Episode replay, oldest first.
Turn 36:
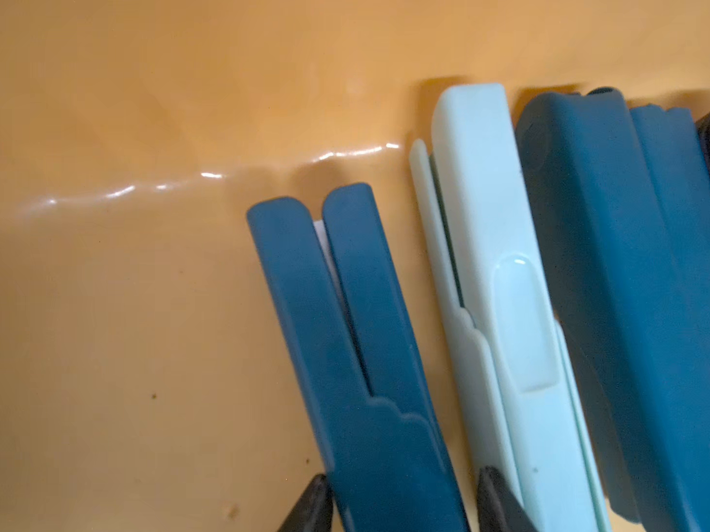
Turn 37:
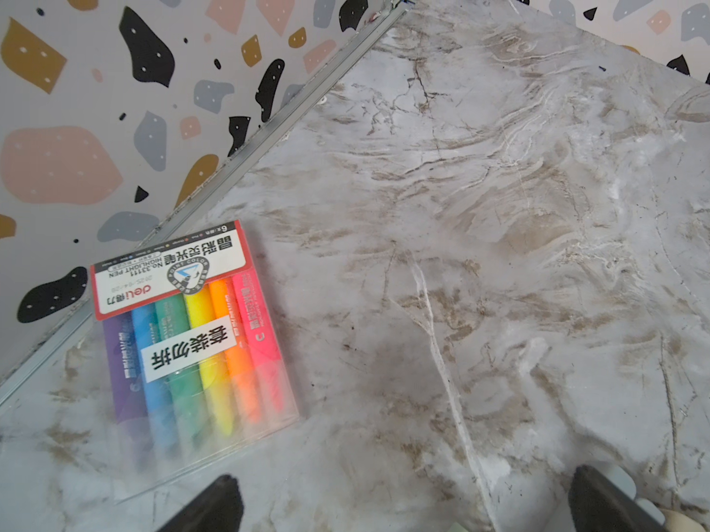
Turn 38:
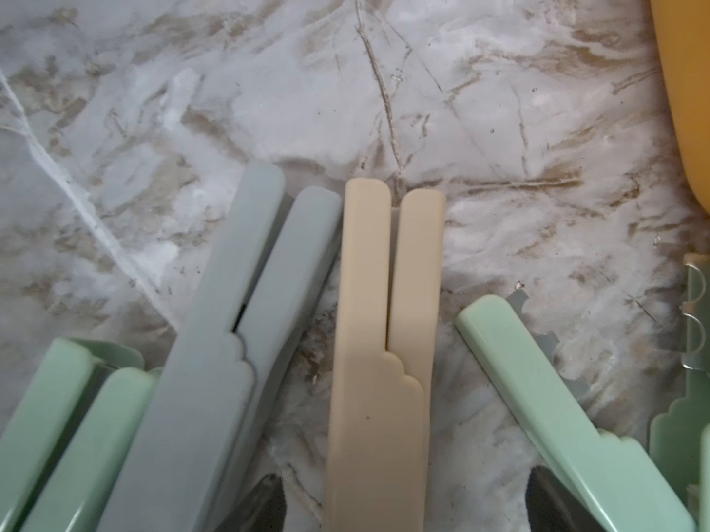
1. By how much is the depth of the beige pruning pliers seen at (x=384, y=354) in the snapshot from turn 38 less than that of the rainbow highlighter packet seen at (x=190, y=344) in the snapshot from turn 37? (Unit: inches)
3 inches
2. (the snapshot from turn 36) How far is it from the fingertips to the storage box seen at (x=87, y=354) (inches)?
4 inches
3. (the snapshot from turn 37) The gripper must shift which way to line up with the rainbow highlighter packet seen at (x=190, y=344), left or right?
Left
